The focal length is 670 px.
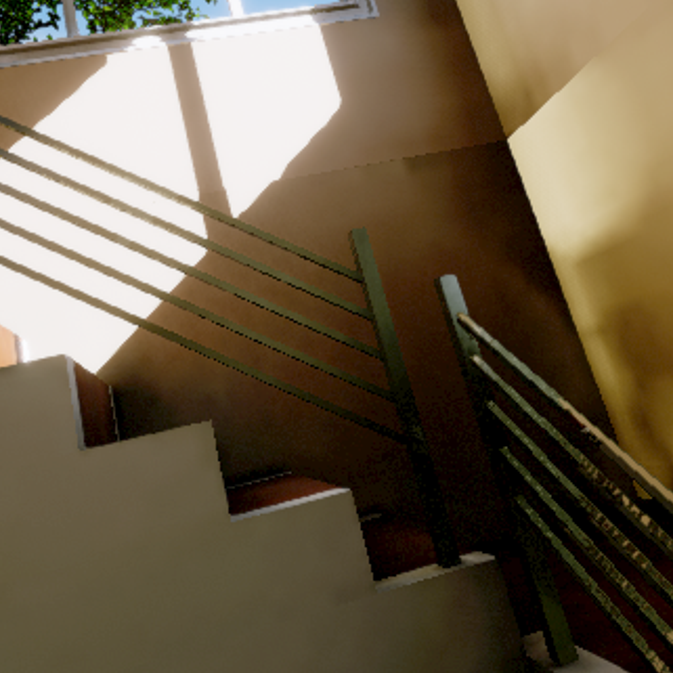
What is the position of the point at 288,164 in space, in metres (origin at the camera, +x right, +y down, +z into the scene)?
(-0.21, -0.73, 2.71)

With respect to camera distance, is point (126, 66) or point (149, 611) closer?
point (149, 611)

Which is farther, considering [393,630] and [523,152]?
[523,152]

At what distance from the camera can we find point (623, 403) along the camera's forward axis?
107 inches

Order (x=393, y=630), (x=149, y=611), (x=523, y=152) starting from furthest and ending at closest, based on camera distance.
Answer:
(x=523, y=152) > (x=393, y=630) > (x=149, y=611)

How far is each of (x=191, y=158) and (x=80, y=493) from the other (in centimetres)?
158

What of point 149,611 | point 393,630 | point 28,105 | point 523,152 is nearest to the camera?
point 149,611

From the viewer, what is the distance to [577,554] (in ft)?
7.40

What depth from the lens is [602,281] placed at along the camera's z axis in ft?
8.62

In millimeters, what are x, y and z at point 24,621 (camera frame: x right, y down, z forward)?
(-628, 550, 1397)

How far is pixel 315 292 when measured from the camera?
5.47 ft

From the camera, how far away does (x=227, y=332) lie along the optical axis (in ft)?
8.40

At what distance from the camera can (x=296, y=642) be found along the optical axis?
1.51 meters

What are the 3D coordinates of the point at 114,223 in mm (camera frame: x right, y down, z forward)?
(-879, -450, 2521)

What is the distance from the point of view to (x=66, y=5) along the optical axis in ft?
8.65

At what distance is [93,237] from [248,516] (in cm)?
144

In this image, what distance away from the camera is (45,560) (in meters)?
1.42

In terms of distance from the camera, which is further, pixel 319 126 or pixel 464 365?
pixel 319 126

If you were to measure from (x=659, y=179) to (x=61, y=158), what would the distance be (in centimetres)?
216

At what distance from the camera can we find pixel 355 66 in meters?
2.84

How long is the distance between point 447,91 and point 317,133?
2.11 feet

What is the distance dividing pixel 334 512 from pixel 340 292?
1.25 metres

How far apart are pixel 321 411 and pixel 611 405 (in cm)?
113
